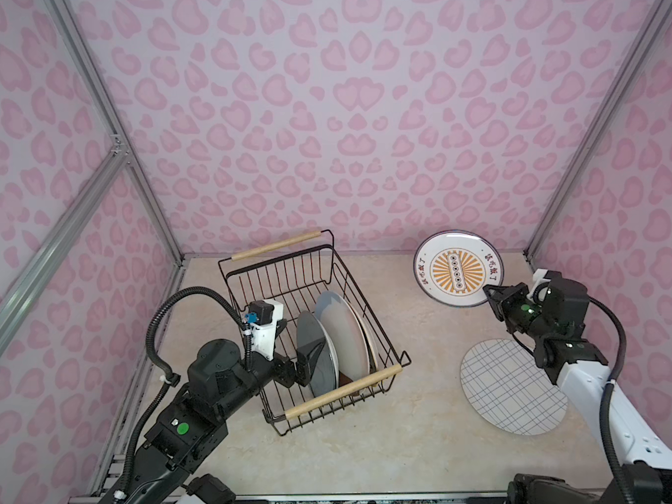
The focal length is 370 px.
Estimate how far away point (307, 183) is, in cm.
106.6
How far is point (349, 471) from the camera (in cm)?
81.3
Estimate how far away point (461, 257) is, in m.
0.867
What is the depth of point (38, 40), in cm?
70.2
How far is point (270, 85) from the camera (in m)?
0.868
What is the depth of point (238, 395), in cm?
55.1
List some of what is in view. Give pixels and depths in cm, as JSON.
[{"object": "pastel abstract pattern plate", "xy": [345, 327], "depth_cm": 81.4}, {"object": "white star cartoon plate", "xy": [371, 354], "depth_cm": 78.4}]
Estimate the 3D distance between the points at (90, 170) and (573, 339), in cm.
105.0
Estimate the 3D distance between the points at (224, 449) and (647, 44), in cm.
125.9
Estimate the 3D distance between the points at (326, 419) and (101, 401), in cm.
53.7
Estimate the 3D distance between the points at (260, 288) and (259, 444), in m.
0.414
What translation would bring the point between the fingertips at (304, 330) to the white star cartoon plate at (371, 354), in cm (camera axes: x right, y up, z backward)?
13.4, -6.4, -10.5
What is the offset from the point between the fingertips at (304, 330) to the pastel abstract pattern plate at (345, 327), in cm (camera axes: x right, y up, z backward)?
8.0, -0.9, -13.4
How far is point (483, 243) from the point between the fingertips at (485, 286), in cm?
10.8
